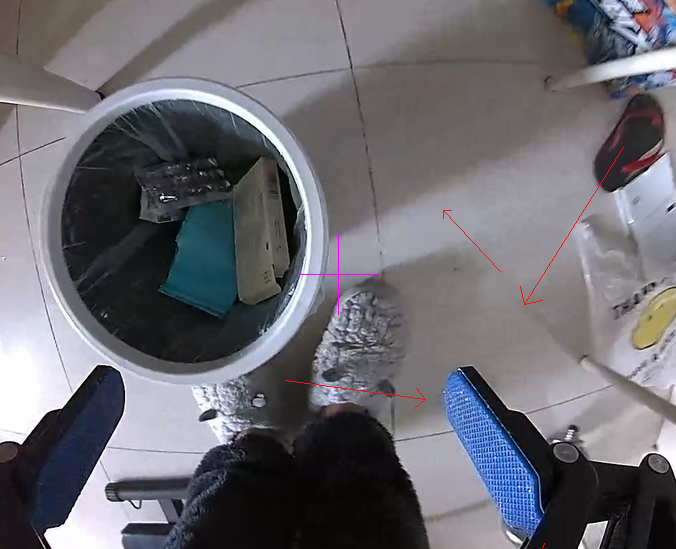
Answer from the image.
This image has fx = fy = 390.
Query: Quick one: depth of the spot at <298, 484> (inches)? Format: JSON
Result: {"result_in": 17.0}
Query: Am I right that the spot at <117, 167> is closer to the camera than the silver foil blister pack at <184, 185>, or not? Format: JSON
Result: {"result": true}
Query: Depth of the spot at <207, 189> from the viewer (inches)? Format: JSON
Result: {"result_in": 16.1}
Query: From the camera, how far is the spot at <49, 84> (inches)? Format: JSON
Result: {"result_in": 13.5}
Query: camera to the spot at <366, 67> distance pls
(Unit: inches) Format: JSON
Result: {"result_in": 19.3}
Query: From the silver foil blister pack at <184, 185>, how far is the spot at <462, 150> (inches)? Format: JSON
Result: {"result_in": 15.1}
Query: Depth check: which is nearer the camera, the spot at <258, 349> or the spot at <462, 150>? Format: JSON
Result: {"result": "spot at <258, 349>"}
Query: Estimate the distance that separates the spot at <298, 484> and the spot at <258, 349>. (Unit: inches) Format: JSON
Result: {"result_in": 10.0}
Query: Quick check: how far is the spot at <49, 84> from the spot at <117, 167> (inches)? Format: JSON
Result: {"result_in": 7.9}
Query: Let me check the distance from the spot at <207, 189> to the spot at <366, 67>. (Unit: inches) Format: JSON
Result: {"result_in": 11.4}
